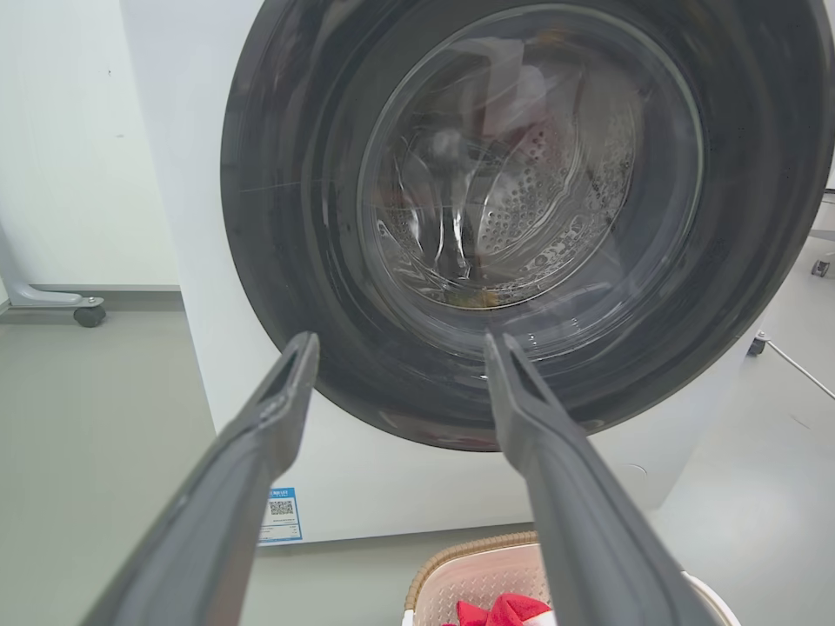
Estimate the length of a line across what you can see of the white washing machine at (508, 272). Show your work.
Actual size: about 53.2 cm
Edge pixels: (180, 272), (786, 272)
Size in pixels = 786 - 180 = 606 px
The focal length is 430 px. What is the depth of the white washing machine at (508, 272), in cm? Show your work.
Depth = focal length * actual size / size in pixels = 430 * 53.2 / 606 = 37.7 cm
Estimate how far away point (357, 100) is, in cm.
29.9
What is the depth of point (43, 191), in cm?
82.9
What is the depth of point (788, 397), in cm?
103.2
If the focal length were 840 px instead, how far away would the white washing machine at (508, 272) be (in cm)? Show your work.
Depth = focal length * actual size / size in pixels = 840 * 53.2 / 606 = 73.7 cm
